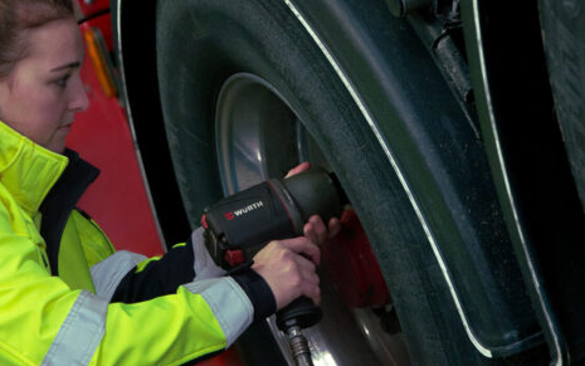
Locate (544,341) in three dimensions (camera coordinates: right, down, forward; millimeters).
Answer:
(287, 181, 1420)

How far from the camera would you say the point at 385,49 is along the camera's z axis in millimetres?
1424

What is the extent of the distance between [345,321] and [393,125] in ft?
2.33

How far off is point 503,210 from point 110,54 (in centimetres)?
106

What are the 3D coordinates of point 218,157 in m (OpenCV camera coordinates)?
(-0.12, -0.04, 2.03)

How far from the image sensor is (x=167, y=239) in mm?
2206

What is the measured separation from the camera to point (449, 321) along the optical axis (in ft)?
4.87

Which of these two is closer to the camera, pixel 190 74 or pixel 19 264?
pixel 19 264

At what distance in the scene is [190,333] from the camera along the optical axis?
154cm

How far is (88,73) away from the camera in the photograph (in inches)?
88.2

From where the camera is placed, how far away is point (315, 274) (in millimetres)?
1676

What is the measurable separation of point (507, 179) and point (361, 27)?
27 cm

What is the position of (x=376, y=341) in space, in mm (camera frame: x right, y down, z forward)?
(137, 258, 2027)

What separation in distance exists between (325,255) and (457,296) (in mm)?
478

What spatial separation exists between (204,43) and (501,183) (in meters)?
0.70

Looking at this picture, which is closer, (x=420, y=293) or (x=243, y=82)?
(x=420, y=293)

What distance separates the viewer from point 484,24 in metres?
1.26

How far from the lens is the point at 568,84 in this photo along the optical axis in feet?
3.95

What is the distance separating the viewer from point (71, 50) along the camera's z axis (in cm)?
171

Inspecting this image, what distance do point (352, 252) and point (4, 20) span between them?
59 centimetres
